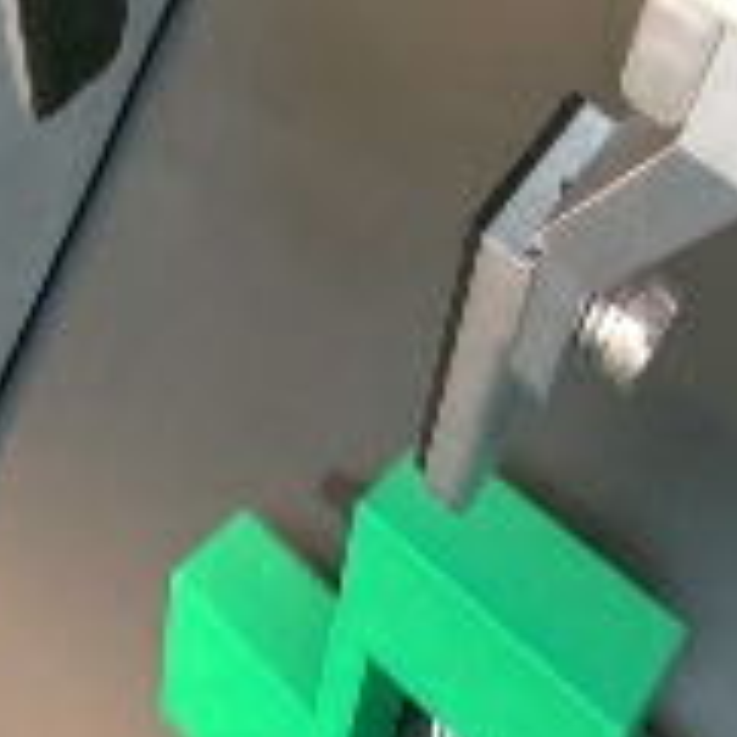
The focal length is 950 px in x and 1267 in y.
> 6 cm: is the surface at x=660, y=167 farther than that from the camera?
yes
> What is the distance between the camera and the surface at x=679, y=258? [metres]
0.286
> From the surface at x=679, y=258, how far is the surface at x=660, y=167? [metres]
0.191
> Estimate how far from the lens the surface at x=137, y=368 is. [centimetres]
33.7
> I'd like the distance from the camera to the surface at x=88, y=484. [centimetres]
33.5
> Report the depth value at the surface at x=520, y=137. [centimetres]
30.7
